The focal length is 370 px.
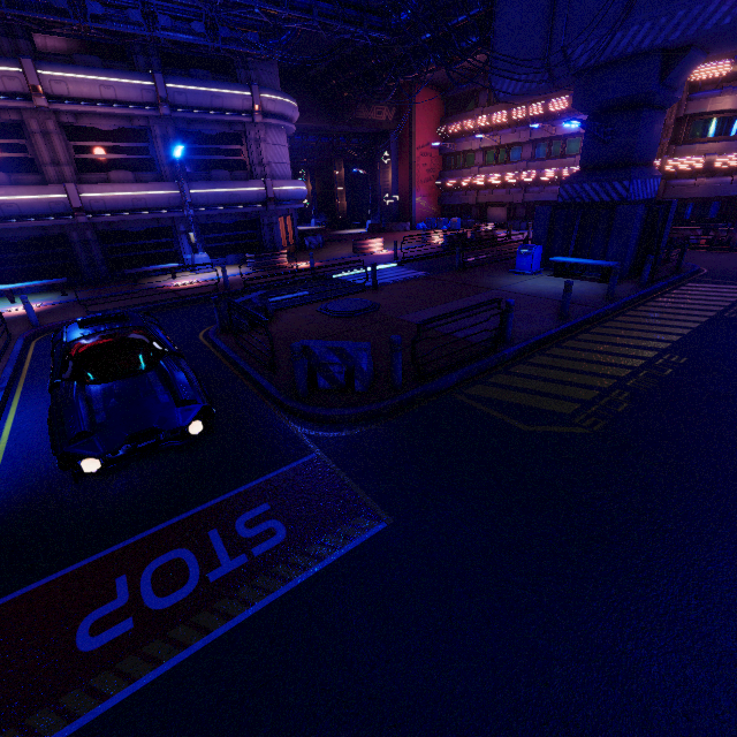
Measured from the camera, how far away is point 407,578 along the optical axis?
12.8 ft

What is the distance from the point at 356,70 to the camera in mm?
25875

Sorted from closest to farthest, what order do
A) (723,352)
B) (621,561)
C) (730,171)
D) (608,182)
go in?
(621,561), (723,352), (608,182), (730,171)

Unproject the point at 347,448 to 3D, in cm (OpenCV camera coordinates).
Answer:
(-34, 129, 596)

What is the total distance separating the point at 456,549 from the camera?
13.7ft

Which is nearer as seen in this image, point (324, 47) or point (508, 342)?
point (508, 342)

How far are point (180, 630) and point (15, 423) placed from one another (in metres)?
6.47

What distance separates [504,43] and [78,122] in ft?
65.8

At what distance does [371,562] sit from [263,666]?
1.36m

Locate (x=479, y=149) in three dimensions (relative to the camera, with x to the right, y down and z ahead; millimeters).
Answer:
(10329, -20389, 34250)

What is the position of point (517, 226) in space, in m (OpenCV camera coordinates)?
(13.47, -12.84, 33.28)

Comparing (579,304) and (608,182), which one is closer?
(579,304)

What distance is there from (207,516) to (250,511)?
1.80 feet

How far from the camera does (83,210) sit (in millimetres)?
17719

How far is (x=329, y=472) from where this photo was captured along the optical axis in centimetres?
546

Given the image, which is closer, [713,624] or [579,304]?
[713,624]

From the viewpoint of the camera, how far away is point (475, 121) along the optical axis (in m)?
33.2

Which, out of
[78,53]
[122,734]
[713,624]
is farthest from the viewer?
[78,53]

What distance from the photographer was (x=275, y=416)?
22.9 feet

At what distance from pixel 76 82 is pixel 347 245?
17.4 meters

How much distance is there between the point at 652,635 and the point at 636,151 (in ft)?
54.9

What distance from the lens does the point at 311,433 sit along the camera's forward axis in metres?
6.39

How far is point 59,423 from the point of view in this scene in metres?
5.14
